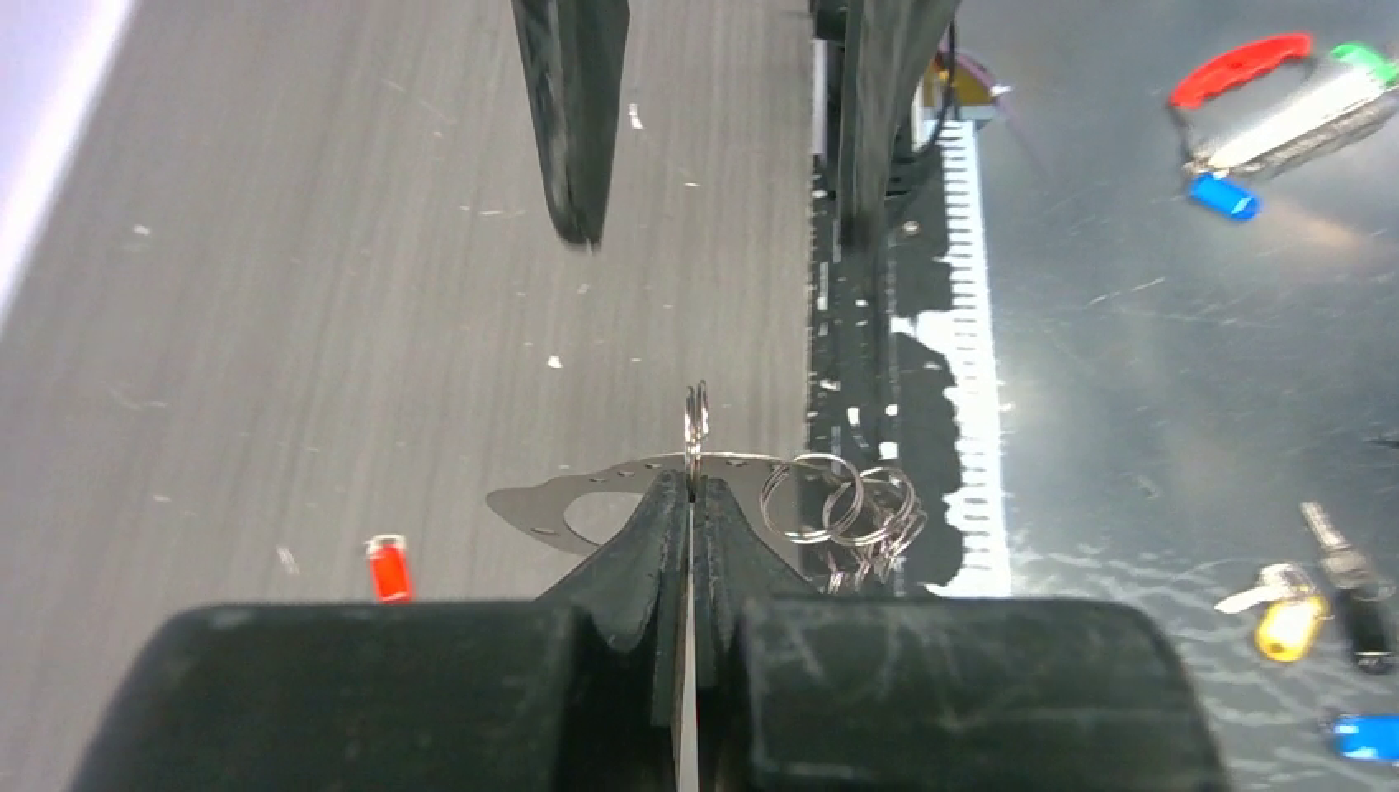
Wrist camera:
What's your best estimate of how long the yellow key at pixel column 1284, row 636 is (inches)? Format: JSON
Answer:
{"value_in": 1.9}
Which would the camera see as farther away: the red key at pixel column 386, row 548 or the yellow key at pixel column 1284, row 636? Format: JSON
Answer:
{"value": "red key"}
